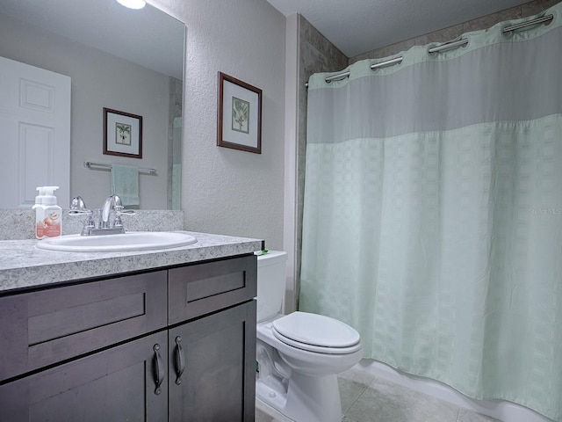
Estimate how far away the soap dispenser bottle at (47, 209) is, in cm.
105.9
